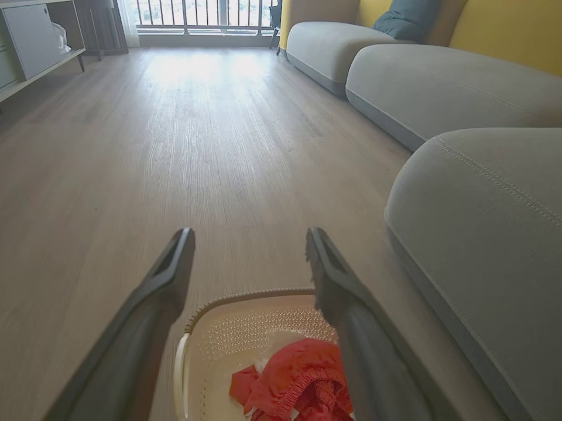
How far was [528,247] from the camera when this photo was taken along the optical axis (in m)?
0.409

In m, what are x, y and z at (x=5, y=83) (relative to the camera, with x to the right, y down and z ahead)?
(-1.210, -0.558, 1.111)

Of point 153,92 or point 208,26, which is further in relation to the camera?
point 208,26

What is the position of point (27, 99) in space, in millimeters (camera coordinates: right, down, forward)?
(-1482, -649, 1506)

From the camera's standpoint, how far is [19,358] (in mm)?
490

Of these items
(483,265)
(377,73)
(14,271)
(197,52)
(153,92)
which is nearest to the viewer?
(483,265)

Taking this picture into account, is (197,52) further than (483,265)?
Yes

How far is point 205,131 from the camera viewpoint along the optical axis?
50.79 inches

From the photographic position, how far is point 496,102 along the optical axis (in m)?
0.855

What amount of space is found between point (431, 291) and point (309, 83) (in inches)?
69.91

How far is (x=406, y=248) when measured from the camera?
65.1 centimetres

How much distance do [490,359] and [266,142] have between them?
1018 millimetres

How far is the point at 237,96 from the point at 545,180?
1.568 m

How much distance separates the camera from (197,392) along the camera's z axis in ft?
1.350

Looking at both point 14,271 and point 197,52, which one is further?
point 197,52

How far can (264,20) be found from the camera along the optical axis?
309.0 centimetres

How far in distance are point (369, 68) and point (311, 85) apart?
676 mm

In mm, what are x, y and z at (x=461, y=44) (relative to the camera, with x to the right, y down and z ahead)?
(938, -862, 1495)

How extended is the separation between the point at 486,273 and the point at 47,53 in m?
2.075

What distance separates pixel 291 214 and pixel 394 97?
763 millimetres

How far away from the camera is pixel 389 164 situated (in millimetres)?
1182

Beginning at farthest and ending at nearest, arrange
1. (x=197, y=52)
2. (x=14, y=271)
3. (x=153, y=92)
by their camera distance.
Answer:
1. (x=197, y=52)
2. (x=153, y=92)
3. (x=14, y=271)

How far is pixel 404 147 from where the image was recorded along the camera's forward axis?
132.2cm
